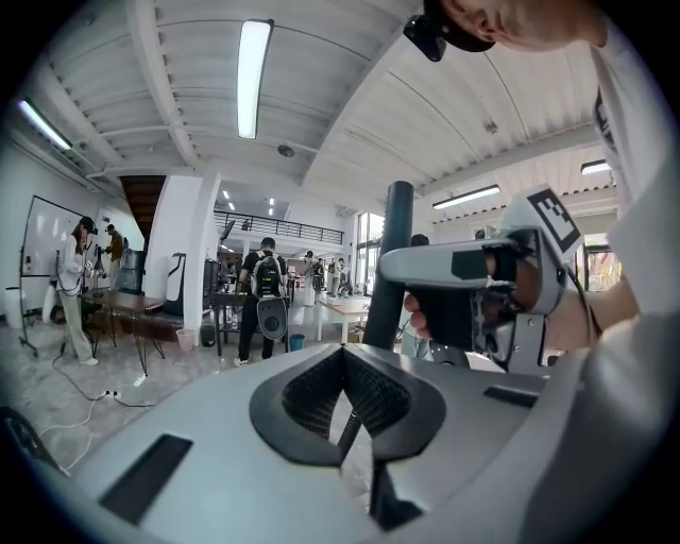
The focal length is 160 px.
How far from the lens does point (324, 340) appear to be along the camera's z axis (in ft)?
8.502

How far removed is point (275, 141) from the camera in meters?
1.661

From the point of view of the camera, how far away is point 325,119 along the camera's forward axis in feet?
4.449

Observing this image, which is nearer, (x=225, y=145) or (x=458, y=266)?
(x=458, y=266)

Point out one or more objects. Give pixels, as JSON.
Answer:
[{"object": "ribbed hose", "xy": [347, 437]}]

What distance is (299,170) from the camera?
2.312m

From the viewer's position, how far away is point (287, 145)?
1527mm

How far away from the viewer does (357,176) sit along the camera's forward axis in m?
2.415

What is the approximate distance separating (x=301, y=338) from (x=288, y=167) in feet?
8.310

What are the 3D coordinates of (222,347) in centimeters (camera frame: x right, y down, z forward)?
(-164.8, 116.0, 182.9)

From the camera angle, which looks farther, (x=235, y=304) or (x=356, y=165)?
(x=356, y=165)

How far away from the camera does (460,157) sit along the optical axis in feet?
5.182

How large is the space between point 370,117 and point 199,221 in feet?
8.134

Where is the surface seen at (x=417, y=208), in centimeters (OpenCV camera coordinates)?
(168.7, -124.9, 321.6)

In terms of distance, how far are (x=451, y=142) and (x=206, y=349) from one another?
13.332ft

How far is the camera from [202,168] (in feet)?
5.891

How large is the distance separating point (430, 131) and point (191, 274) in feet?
11.210

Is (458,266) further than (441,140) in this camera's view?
No
